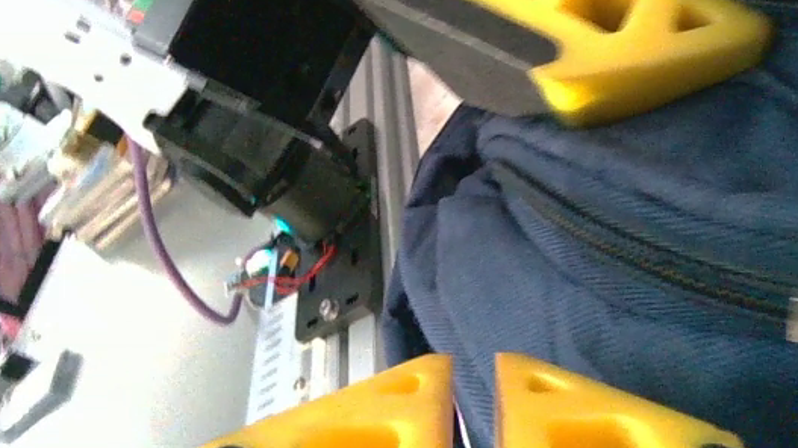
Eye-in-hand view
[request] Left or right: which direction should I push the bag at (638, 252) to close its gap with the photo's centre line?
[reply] Left.
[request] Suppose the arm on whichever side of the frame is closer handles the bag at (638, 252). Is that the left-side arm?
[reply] No.
